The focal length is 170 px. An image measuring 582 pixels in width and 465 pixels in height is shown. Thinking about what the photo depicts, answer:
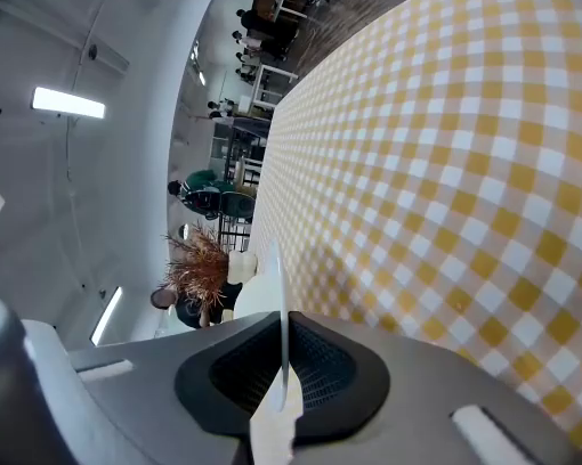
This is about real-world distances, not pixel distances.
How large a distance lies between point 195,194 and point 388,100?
2.054 m

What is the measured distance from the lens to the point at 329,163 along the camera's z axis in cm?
17.2

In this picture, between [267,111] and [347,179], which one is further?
[267,111]

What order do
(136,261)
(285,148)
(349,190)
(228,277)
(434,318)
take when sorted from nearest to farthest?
(434,318)
(349,190)
(285,148)
(228,277)
(136,261)

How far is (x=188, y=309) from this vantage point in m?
1.325

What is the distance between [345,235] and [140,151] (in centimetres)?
377.1

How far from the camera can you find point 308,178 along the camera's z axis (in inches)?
8.55

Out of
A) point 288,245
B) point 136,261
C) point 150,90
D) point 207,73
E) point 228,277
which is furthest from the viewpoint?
point 207,73

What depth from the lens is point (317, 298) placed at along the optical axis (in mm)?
172

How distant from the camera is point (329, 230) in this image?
0.165 metres

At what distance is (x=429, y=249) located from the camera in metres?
0.074

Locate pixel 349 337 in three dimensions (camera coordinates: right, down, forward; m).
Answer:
(0.027, 0.049, 0.072)

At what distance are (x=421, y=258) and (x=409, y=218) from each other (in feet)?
0.077

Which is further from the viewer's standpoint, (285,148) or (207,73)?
(207,73)

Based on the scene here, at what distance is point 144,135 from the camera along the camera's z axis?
220.2 cm

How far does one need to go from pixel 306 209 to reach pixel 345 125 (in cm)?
10.8

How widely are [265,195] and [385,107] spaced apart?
0.392 m

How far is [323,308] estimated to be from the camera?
16.1cm

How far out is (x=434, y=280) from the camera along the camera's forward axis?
0.070 metres

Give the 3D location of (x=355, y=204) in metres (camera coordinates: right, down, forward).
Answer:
(0.052, -0.022, 0.132)

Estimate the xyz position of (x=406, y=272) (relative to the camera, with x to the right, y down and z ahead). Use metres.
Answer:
(0.065, 0.023, 0.086)

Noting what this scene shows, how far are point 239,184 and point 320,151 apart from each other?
219.3 centimetres

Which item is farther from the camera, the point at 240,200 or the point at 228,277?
the point at 240,200
